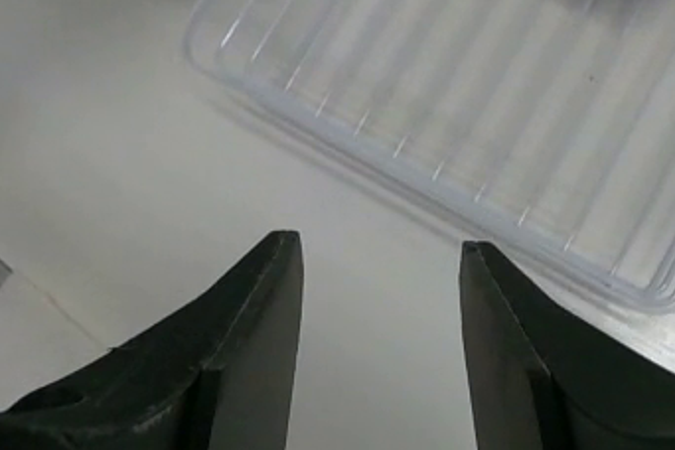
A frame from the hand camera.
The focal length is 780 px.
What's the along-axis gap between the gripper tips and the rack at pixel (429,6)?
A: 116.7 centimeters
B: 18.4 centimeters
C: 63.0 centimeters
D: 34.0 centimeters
D
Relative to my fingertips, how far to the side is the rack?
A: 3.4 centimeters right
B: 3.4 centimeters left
A
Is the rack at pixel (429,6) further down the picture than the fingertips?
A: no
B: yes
A
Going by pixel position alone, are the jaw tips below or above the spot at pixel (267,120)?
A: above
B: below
B
